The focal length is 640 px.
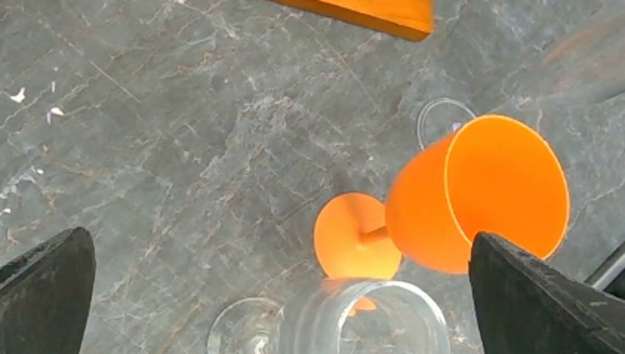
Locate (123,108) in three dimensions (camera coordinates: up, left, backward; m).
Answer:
(0.047, 0.130, -0.434)

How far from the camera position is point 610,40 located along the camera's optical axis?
1.232 feet

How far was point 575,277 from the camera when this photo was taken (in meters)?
0.567

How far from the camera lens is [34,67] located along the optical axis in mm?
416

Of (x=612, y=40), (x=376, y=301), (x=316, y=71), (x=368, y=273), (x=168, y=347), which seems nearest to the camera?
(x=376, y=301)

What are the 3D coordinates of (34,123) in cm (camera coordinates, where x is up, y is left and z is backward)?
(3.5, 18.0, -40.7)

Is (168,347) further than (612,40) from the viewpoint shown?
Yes

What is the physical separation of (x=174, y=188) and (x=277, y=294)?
102mm

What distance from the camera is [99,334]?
0.391 meters

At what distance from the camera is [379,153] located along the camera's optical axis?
514 mm

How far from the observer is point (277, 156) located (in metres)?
0.475

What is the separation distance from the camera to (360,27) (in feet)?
1.766

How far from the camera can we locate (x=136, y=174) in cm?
42.7

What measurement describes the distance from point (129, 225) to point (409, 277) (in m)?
0.215

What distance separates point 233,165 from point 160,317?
0.385 feet

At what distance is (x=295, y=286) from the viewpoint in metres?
0.454

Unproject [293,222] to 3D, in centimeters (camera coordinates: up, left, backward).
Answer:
(-3.3, 1.4, -46.6)

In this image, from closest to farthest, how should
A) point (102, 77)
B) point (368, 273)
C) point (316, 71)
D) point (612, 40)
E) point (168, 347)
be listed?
point (612, 40)
point (168, 347)
point (102, 77)
point (368, 273)
point (316, 71)

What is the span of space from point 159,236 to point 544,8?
452mm

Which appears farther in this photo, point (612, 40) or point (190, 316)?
point (190, 316)

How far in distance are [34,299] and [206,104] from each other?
357 mm

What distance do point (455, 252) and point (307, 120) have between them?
0.194 m

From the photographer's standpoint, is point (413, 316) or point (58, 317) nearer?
point (58, 317)
